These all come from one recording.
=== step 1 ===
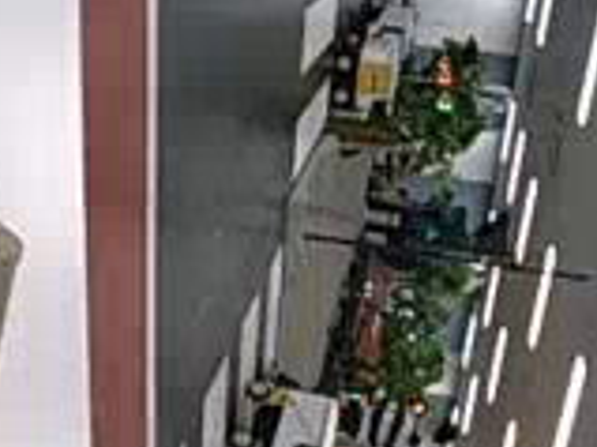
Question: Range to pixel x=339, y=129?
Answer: ~8.72 meters

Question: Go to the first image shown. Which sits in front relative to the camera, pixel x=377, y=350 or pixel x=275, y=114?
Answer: pixel x=275, y=114

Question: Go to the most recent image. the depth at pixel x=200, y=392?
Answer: ~4.63 meters

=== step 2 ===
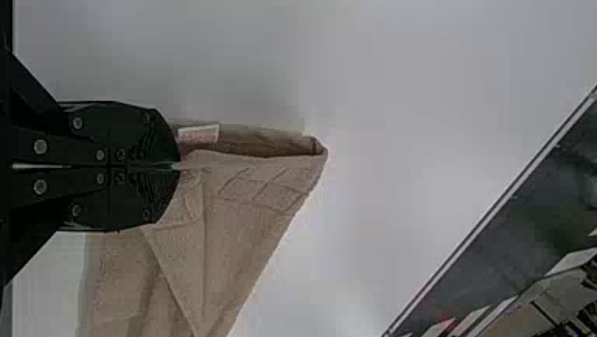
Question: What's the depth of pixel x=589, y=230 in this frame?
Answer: ~4.82 meters

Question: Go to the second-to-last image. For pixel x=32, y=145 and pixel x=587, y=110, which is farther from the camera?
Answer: pixel x=587, y=110

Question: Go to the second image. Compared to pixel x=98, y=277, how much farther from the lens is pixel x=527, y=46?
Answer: ~0.07 meters

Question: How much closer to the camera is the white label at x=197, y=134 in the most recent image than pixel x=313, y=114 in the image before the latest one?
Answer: 7.40 meters

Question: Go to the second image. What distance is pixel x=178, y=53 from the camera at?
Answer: ~0.19 meters

